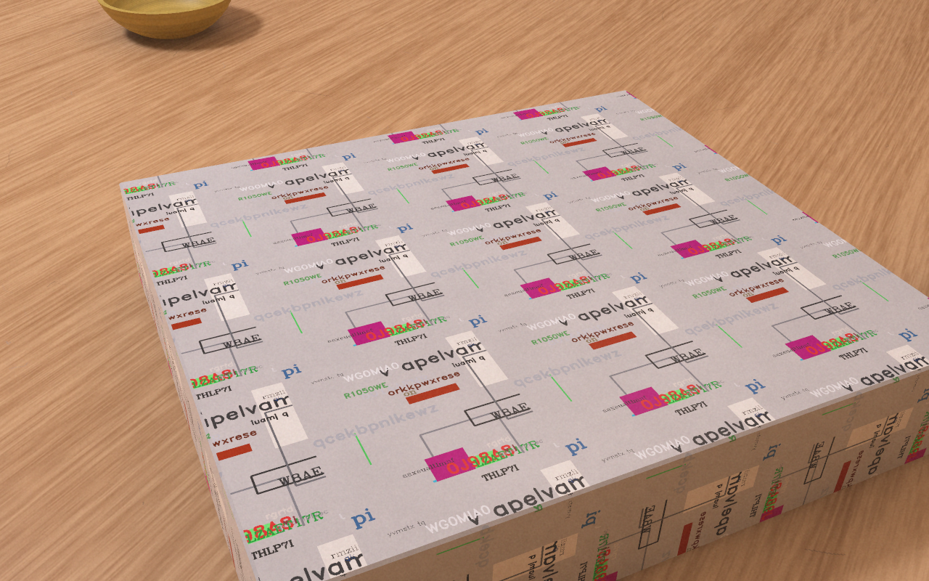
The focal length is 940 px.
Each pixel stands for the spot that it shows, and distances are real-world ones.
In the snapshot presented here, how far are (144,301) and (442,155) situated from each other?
0.414 ft

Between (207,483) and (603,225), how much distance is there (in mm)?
155

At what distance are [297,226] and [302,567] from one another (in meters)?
0.143

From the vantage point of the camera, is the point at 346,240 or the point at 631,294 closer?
the point at 631,294

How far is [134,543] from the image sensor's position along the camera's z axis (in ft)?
0.858

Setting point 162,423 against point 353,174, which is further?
point 353,174

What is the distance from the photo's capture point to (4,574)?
0.252m

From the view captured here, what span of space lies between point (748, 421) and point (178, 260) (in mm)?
181

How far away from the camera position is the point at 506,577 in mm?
230

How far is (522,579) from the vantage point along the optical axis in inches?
9.21

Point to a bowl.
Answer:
(167,20)

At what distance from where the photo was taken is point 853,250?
315 mm

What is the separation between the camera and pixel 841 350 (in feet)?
0.888

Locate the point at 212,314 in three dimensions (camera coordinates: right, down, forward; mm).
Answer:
(-75, 7, 278)

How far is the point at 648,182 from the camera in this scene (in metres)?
0.350

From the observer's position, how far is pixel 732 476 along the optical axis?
251 mm

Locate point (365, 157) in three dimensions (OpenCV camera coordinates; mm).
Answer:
(-38, -51, 361)

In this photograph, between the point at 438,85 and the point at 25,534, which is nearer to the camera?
the point at 25,534
